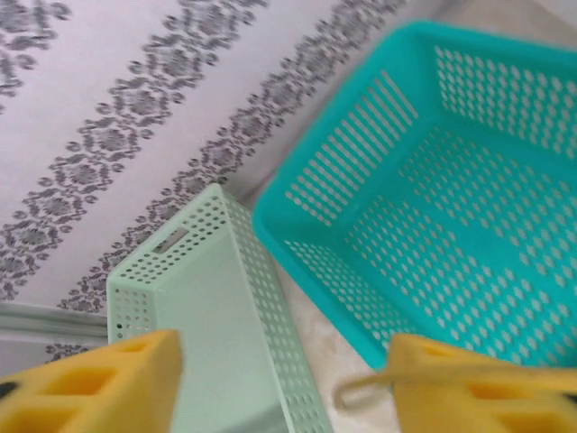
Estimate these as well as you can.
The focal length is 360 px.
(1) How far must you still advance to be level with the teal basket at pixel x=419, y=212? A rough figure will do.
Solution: 274 mm.
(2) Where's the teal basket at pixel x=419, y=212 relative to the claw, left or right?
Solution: Right.
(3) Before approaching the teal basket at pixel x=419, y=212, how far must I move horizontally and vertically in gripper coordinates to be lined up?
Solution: 143 mm right / 87 mm down.
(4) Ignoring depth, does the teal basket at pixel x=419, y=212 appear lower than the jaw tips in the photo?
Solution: No.
